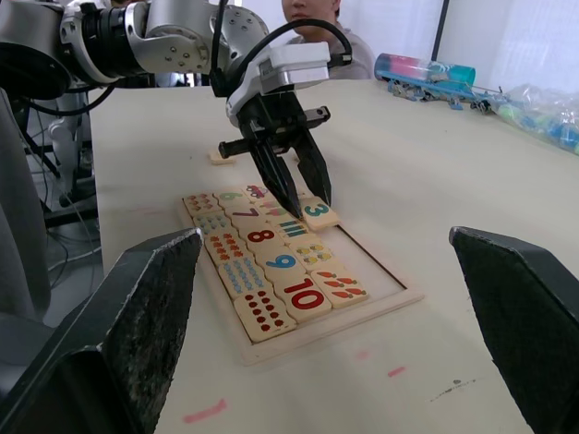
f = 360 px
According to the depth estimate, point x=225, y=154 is 33.1 cm from the camera.
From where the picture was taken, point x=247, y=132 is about 31.4 cm away.
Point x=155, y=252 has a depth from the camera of 7.4 cm.
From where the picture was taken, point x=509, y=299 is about 7.5 cm away.
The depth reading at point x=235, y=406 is 17.2 cm.
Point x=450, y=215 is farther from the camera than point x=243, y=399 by 16.2 cm.
